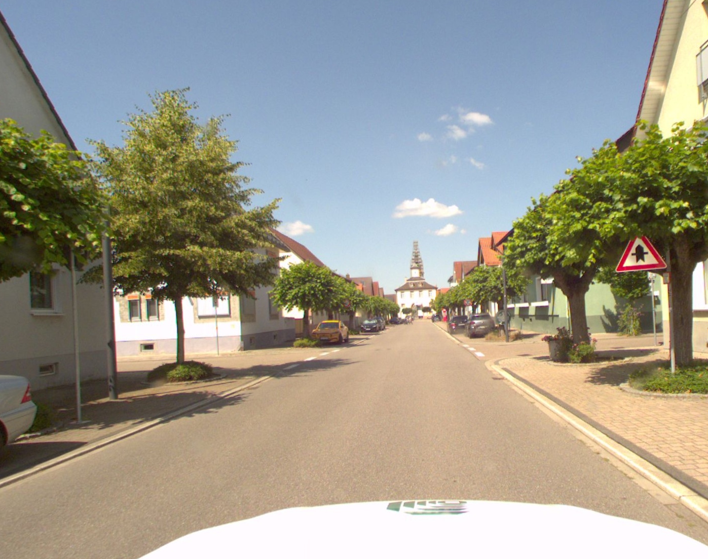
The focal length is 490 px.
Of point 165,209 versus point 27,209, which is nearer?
point 27,209

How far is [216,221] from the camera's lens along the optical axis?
1491 centimetres

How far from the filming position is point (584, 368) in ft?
38.6

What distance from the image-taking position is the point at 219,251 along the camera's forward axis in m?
13.0

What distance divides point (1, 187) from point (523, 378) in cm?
1017

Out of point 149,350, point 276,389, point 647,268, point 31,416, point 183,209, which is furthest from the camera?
point 149,350

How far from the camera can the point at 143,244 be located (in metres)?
14.2

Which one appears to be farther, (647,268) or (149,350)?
(149,350)

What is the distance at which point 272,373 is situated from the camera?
50.2 feet

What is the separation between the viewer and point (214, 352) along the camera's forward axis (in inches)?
1141

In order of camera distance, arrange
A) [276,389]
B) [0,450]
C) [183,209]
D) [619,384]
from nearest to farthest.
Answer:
1. [0,450]
2. [619,384]
3. [276,389]
4. [183,209]

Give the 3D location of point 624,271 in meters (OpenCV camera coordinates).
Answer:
(4.68, -0.14, 7.93)

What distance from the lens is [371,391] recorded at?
10.1 meters

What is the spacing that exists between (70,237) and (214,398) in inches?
174

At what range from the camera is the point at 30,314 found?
45.4 ft

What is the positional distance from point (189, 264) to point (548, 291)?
21.4 meters

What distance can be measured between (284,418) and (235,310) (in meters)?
21.7

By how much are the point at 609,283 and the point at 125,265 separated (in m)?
23.5

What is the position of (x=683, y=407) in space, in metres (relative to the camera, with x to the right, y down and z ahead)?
(4.86, 1.86, 6.54)

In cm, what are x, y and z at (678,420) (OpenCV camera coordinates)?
(431, 184, 588)

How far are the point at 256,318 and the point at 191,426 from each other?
77.5ft

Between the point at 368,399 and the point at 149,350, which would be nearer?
the point at 368,399

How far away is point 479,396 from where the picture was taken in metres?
8.92
